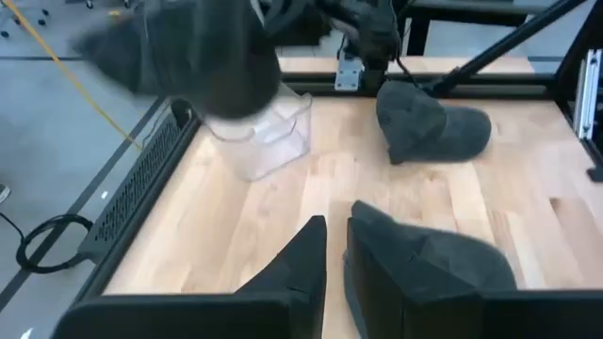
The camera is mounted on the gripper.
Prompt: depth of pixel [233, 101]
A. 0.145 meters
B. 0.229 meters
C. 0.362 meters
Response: C.

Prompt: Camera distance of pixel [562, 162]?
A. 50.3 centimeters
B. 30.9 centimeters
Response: A.

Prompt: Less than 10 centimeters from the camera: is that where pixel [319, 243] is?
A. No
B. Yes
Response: B.

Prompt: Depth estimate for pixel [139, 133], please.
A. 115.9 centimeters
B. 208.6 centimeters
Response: B.

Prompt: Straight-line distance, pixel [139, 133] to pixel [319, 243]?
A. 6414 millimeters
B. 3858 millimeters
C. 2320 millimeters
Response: C.

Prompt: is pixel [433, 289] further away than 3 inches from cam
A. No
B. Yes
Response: A.

